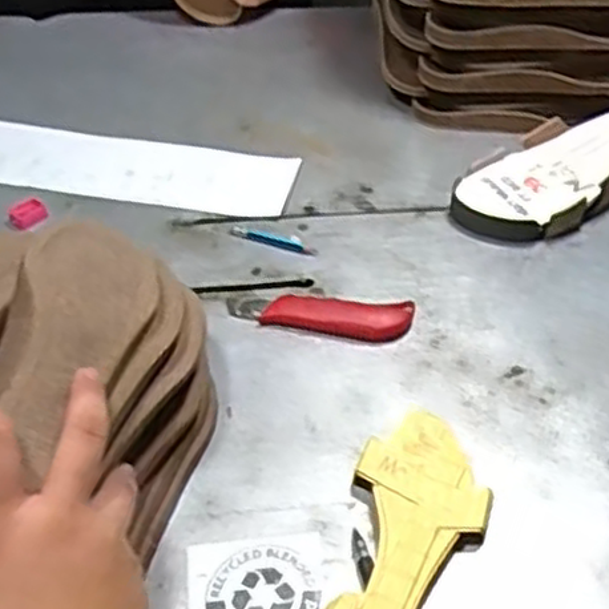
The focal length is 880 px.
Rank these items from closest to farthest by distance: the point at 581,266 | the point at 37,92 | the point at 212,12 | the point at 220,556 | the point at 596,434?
the point at 220,556 < the point at 596,434 < the point at 581,266 < the point at 37,92 < the point at 212,12

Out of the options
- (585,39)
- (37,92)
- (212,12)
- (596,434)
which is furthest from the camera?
(212,12)

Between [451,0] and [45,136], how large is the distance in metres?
0.46

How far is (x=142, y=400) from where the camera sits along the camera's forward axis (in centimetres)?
57.4

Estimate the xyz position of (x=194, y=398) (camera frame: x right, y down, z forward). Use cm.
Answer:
(-7.7, 6.6, 63.2)

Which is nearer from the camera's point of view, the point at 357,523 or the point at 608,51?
the point at 357,523

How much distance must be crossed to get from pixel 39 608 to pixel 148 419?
0.563 ft

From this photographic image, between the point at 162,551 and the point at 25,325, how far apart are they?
6.78 inches

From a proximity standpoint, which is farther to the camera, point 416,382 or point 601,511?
point 416,382

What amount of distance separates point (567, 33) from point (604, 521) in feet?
1.72

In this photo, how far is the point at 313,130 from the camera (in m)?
0.94

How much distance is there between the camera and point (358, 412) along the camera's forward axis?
0.67 m

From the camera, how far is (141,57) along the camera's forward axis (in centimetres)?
103.5

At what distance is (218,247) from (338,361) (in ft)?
0.59

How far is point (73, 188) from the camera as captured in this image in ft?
3.02

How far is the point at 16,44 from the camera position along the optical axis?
1.07m

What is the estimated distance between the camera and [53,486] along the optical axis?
464mm

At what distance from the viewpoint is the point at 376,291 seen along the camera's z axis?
0.77 meters

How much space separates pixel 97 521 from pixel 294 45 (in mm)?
736

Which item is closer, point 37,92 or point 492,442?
point 492,442

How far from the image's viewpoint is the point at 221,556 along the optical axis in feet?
1.91

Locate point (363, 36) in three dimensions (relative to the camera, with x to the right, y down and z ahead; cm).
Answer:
(7.6, -34.4, 110.9)

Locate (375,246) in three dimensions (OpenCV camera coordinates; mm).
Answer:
(67, -54, 818)
